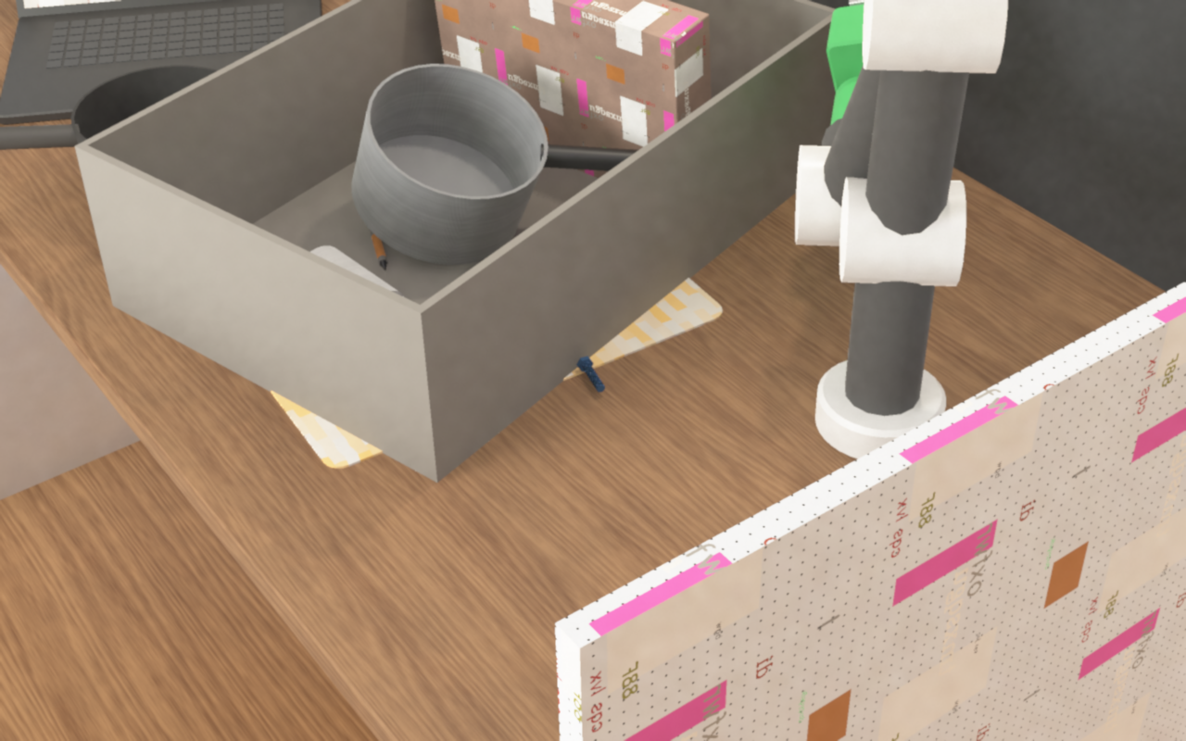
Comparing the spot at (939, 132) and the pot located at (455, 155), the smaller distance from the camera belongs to the spot at (939, 132).
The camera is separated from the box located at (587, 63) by 1.6 m.
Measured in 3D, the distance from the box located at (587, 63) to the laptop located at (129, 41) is 0.6 m.
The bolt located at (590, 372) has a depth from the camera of 1.5 m.
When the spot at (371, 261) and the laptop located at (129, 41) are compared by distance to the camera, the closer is the spot at (371, 261).
